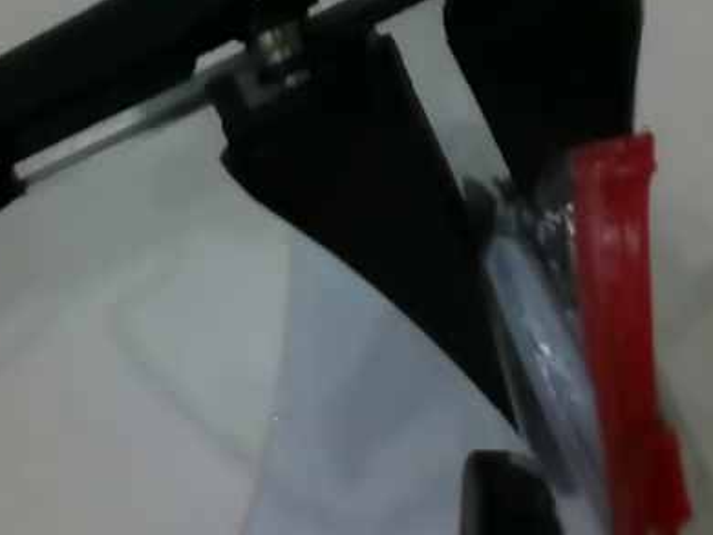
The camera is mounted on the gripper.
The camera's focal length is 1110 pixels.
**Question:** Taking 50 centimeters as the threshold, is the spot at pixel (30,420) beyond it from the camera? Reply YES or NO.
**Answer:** NO

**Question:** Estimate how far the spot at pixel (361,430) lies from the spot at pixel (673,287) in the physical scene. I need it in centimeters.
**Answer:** Roughly 10.5 centimeters

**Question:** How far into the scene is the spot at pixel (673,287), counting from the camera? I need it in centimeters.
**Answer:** Roughly 34.5 centimeters

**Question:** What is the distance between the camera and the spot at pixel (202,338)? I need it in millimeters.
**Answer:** Roughly 386 millimeters

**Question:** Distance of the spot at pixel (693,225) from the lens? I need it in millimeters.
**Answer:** Roughly 352 millimeters

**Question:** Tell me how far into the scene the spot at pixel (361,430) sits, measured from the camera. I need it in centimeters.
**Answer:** Roughly 35.3 centimeters

